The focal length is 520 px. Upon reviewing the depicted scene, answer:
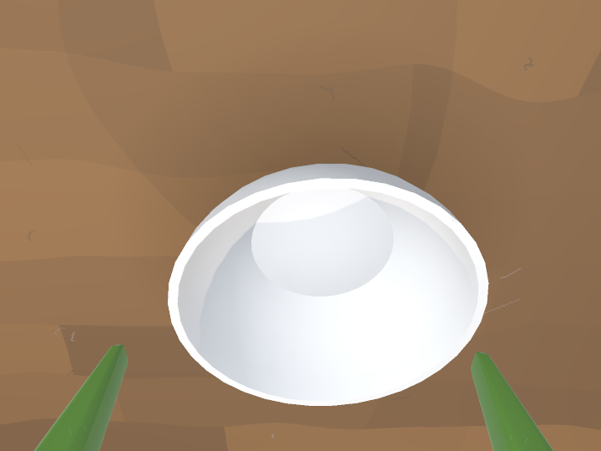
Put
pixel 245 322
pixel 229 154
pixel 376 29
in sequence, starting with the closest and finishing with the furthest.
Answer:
pixel 376 29 → pixel 229 154 → pixel 245 322

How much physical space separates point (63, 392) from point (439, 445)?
0.20m

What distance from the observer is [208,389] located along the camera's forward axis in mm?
251

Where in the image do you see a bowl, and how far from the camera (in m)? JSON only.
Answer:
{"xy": [327, 286], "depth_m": 0.205}

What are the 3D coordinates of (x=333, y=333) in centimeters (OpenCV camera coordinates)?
(1.3, 4.3, 20.6)

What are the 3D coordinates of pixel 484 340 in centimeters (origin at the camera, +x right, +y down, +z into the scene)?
(8.3, 5.2, 23.2)

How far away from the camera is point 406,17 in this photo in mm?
148

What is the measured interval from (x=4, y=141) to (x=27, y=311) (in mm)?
81

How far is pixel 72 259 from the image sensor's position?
0.656 feet

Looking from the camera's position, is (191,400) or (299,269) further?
(191,400)

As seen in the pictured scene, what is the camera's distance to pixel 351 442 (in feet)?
0.92

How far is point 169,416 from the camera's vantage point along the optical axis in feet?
0.86

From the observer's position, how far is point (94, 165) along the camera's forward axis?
0.17 meters

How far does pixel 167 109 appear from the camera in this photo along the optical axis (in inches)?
6.43

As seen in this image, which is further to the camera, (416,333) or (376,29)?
(416,333)

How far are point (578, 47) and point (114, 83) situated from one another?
0.458ft

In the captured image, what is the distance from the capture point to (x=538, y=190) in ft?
0.60

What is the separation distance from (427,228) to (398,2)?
7.2 cm
